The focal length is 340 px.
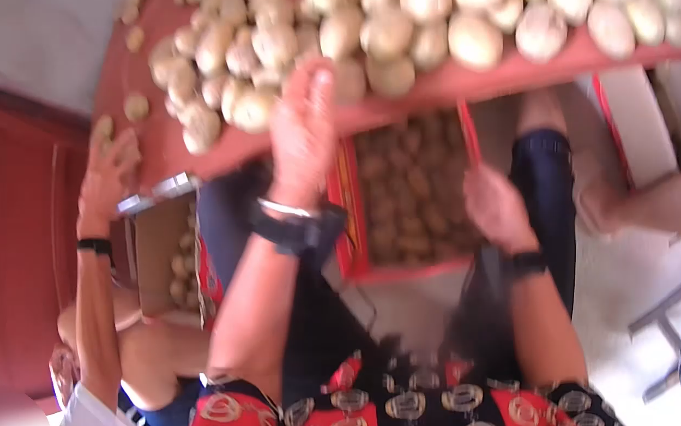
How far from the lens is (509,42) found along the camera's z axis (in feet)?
1.056

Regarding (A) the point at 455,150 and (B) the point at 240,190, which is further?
(A) the point at 455,150

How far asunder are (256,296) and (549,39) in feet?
1.336

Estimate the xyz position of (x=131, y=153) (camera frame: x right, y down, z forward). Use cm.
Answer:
(-37.9, -10.1, 51.3)

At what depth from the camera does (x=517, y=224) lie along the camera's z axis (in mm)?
385

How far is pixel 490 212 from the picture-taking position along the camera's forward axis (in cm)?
44.7

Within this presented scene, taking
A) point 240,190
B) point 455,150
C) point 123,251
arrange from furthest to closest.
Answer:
point 123,251 → point 455,150 → point 240,190

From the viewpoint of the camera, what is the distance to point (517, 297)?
352 millimetres

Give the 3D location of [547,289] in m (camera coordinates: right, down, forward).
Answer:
(0.246, 0.095, 0.341)

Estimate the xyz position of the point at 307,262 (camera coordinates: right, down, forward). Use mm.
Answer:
(-34, 51, 347)

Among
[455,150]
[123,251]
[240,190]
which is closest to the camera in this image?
[240,190]

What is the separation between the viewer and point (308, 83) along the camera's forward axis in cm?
29.1

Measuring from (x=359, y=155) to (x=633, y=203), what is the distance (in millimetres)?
616

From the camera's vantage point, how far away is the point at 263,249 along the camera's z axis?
298mm

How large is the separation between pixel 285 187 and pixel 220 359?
178mm

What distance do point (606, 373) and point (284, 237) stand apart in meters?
0.847

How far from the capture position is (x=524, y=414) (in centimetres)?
21.4

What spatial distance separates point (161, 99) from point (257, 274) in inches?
17.54

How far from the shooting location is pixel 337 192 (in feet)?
1.988

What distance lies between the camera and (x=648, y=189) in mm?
437

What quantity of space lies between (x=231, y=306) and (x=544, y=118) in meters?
0.563
